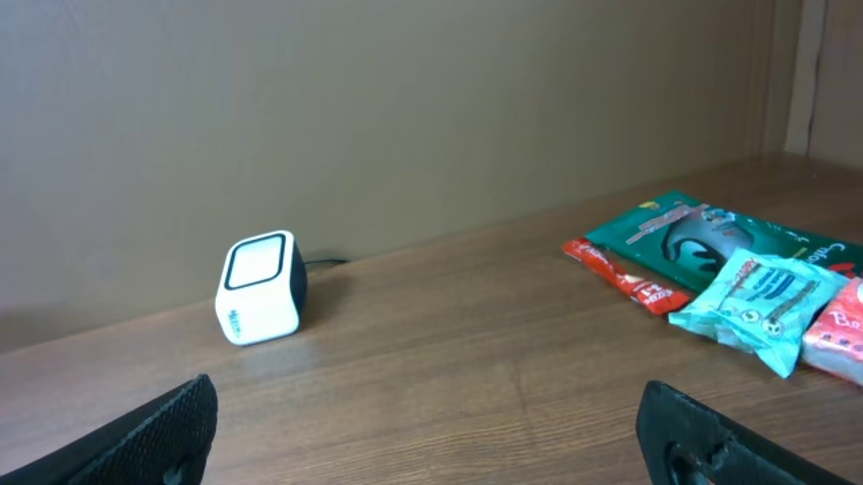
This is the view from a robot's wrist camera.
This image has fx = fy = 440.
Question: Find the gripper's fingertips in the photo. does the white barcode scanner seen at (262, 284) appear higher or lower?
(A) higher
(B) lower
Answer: A

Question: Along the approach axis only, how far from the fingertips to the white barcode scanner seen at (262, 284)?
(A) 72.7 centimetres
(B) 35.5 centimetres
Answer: B

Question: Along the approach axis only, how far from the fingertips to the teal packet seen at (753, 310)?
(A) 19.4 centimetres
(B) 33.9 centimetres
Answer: A

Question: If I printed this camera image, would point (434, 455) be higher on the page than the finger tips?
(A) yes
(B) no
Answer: B

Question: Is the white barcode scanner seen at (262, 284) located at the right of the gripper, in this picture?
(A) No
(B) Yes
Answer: A

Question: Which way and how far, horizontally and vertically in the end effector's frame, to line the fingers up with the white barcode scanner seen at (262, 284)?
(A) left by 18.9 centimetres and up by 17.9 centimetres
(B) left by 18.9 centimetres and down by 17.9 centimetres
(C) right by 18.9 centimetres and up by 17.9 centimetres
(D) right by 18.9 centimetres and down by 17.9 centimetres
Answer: B

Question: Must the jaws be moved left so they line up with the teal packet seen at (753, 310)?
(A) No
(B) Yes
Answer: A

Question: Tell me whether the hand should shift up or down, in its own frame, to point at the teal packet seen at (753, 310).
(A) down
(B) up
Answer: A

